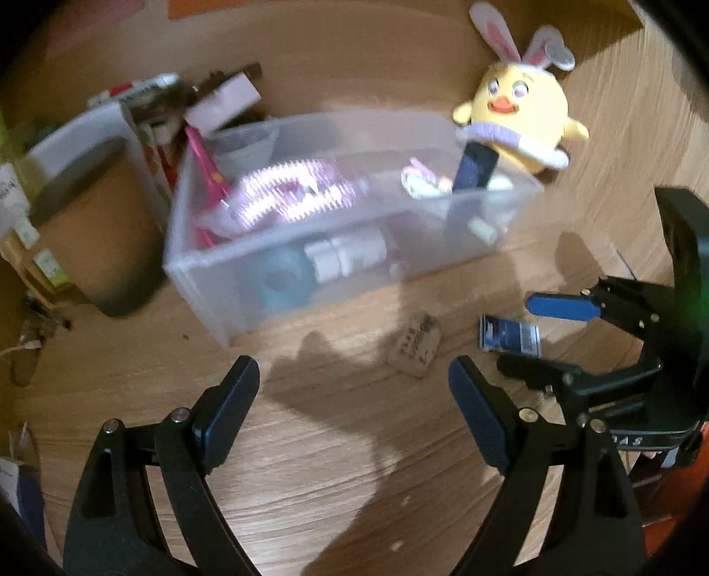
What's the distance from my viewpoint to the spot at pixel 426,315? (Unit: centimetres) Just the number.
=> 16.7
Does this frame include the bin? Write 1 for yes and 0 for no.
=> 1
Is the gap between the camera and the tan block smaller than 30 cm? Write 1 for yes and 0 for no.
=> 1
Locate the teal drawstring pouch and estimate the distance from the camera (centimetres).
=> not in the image
